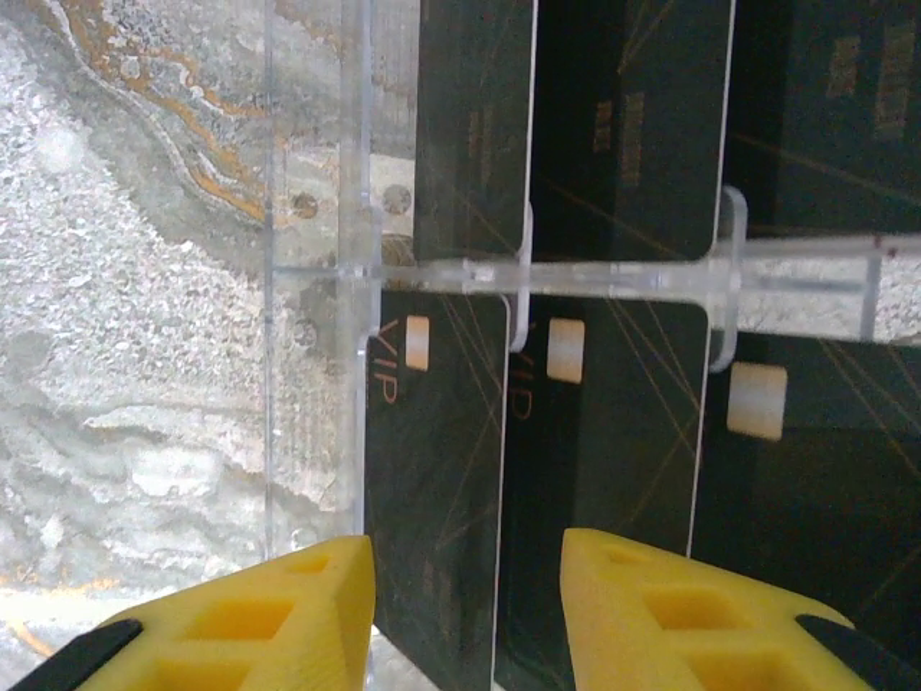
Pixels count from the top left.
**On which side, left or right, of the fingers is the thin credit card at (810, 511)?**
right

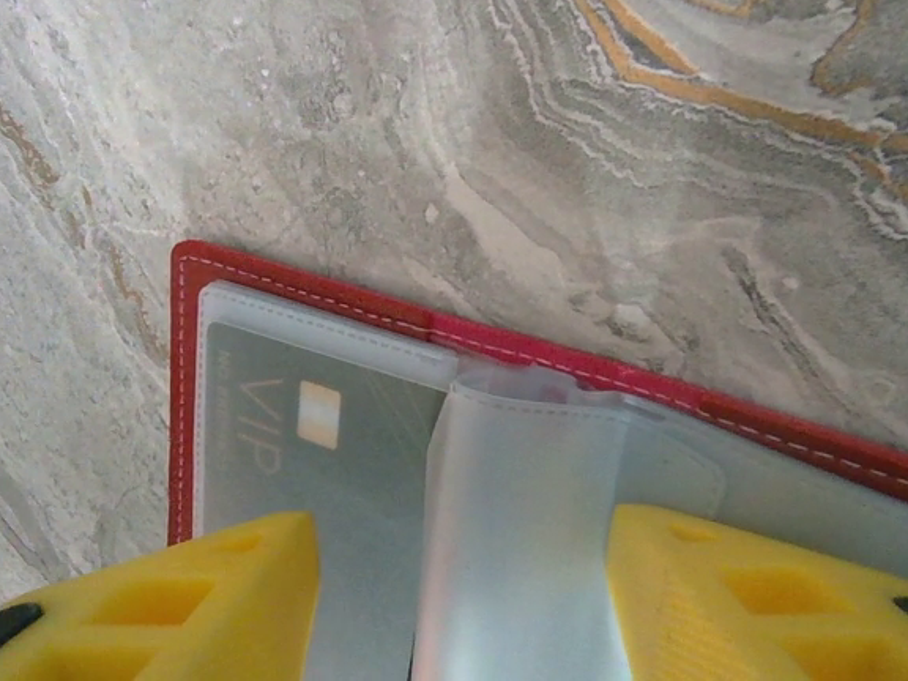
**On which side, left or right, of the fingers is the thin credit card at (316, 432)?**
left

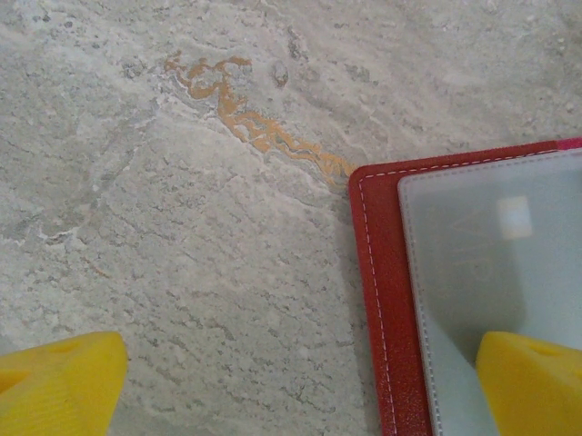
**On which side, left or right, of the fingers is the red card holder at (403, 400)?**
right

